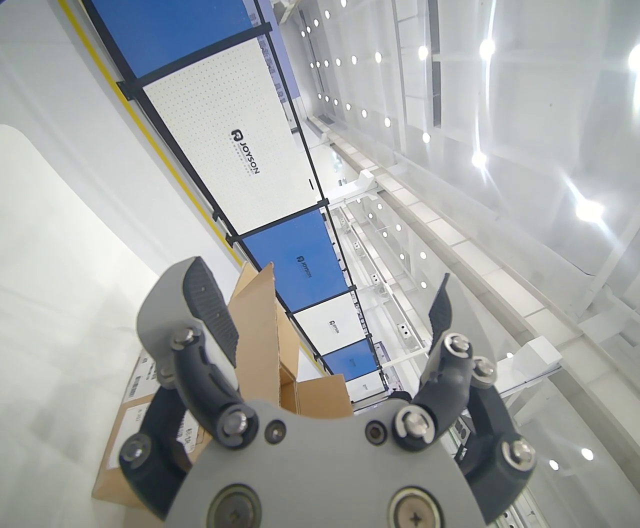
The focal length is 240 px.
pixel (247, 193) to pixel (69, 325) straight line (cm): 232
measured depth of pixel (141, 190) (cm): 153
pixel (120, 256) camera range (cm): 42
pixel (247, 193) distance from viewpoint (cm): 242
pixel (231, 162) depth value (cm): 220
pixel (507, 90) ↔ pixel (141, 190) distance (cm): 543
pixel (69, 325) camera range (cm): 30
